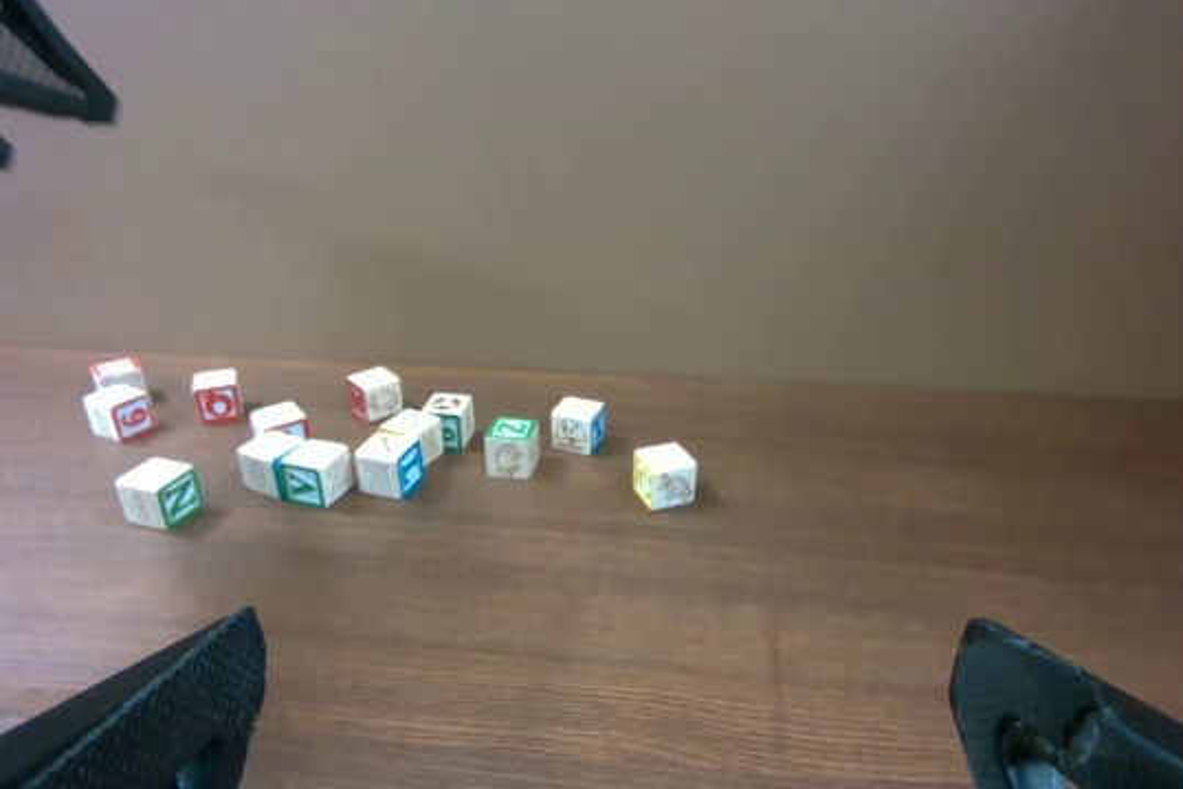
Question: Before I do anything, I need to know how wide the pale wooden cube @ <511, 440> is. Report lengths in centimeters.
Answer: 3.7 cm

